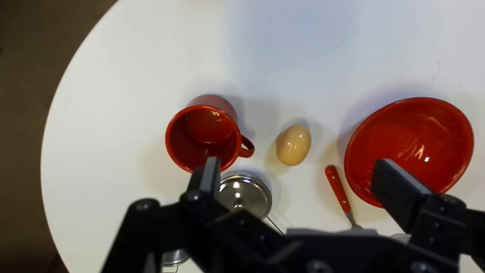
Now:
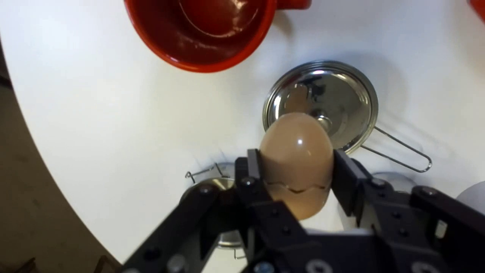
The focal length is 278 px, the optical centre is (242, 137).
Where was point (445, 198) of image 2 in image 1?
on the gripper
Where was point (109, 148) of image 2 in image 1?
[95, 174]
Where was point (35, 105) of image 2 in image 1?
[55, 131]
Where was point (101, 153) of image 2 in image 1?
[87, 176]
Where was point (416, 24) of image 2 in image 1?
[301, 172]
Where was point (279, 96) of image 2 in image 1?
[222, 184]
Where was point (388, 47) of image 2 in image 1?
[286, 177]
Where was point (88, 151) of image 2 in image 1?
[77, 172]
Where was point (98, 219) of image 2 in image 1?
[57, 219]
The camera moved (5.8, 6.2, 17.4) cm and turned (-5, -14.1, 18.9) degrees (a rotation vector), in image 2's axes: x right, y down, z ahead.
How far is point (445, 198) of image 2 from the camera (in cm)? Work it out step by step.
Match in image 1: it moves with the camera, so can't triangulate
Depth by eye ≈ 11.5 cm
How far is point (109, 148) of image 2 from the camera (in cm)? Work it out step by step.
Match in image 1: (95, 174)
Lens distortion: small
With the camera's turn undone = (95, 174) rotated by (5, 14.1, -18.9) degrees = (188, 178)
Parallax in x = 188 − 109 = 79 px
Pixels from centre = 188 − 242 = -54 px
Depth = (focal length × move right − pixels from centre × move ahead) / parallax = (278 × 5.8 − (-54) × 17.4) / 79 = (1612.4 − (-939.6)) / 79 = 2552 / 79 = 32.3 cm
